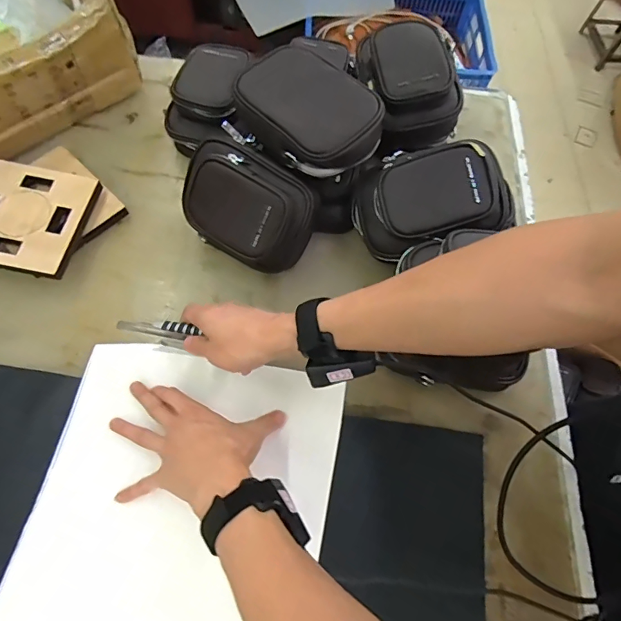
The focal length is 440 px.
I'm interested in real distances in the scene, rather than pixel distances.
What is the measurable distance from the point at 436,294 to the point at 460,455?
28.6 cm

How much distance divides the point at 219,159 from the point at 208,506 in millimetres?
374

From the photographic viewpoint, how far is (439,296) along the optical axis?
0.33 meters

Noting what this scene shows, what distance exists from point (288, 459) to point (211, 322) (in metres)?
0.19

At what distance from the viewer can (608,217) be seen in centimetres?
27.7

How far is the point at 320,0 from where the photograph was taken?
1.67 m

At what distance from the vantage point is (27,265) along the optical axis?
550mm

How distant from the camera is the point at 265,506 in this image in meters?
0.37

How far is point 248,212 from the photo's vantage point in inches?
20.32

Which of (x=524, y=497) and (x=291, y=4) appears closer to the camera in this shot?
(x=524, y=497)

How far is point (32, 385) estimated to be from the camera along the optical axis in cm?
55.3

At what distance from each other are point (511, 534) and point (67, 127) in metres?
0.84

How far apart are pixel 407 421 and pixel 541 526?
0.629 ft

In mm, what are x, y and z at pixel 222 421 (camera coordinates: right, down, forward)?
(-92, 116, 460)

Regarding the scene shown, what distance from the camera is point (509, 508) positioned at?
1.672 feet

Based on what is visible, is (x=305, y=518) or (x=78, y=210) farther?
(x=78, y=210)

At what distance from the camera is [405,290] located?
35.2 cm

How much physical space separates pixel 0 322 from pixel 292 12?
1609 millimetres

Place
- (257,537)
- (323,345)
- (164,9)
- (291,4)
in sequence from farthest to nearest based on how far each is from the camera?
(164,9) > (291,4) > (323,345) > (257,537)

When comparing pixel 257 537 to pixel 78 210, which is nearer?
pixel 257 537

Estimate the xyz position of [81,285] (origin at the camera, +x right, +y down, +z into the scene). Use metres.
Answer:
(-0.308, -0.034, 0.594)

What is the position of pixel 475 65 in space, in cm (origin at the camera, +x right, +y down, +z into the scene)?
(59.2, -88.1, 157.8)

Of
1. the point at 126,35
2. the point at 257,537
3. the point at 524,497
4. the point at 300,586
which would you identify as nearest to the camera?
the point at 300,586
